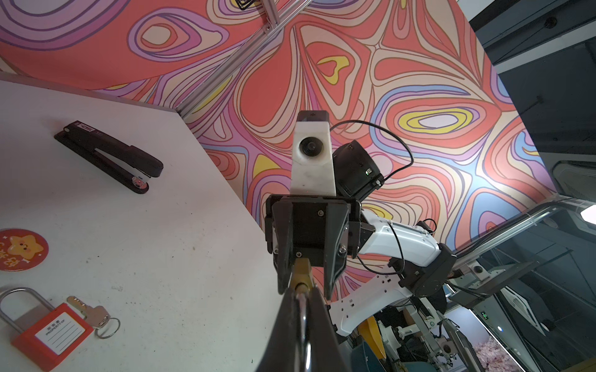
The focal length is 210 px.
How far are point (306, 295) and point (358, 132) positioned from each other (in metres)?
0.725

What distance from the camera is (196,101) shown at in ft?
2.521

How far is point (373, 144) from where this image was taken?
29.55 inches

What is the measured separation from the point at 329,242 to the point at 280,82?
70.6cm

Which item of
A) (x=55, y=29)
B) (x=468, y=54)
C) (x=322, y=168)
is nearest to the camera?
(x=322, y=168)

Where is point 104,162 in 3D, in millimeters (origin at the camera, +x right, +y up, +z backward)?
(-361, 35, -384)

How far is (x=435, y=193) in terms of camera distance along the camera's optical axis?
0.761 metres

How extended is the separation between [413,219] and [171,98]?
0.951 m

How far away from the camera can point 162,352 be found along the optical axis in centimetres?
31.0

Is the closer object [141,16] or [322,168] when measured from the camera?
[322,168]

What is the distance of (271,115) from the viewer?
0.774 metres

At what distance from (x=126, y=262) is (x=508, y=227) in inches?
43.24

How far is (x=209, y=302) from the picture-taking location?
0.424 m

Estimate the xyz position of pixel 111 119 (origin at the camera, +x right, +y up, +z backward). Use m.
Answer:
(-0.424, 0.134, -0.469)

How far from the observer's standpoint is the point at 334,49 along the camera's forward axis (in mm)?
713

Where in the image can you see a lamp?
(589, 214)

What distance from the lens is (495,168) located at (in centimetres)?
73.0

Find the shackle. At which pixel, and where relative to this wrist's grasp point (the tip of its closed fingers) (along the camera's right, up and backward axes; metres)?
(303, 322), offset (0.002, 0.002, 0.016)
